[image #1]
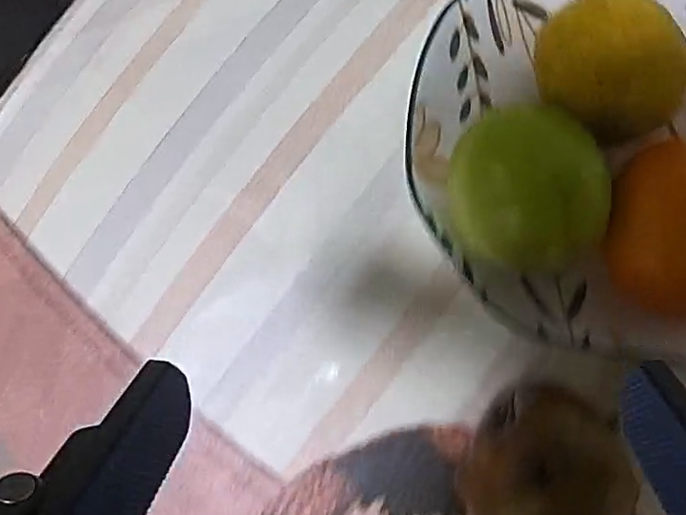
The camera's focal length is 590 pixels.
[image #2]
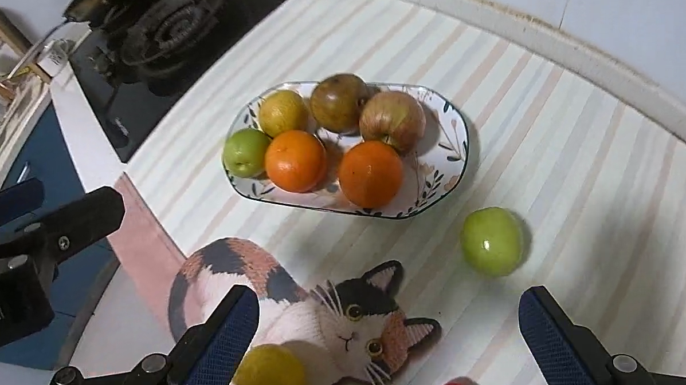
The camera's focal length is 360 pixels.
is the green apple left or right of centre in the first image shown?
right

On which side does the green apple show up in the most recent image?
right

